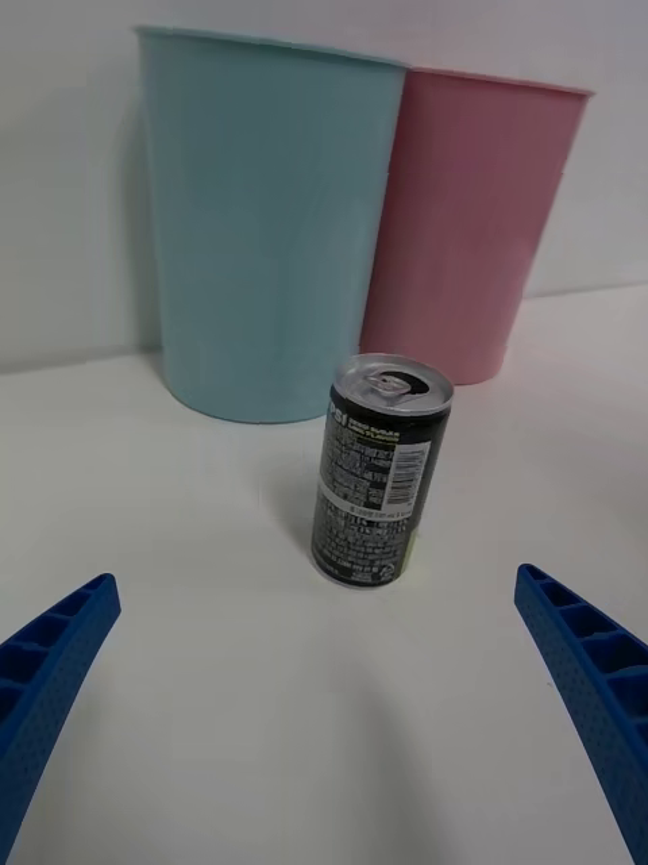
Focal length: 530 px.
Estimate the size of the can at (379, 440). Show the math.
True span ≈ 11.2 cm
Edges: (341, 582), (402, 357)
Apparent span = √((402 − 341)² + (582 − 357)²) = 233 px
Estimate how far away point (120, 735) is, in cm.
18.8
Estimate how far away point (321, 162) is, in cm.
29.0
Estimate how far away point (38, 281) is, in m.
0.39
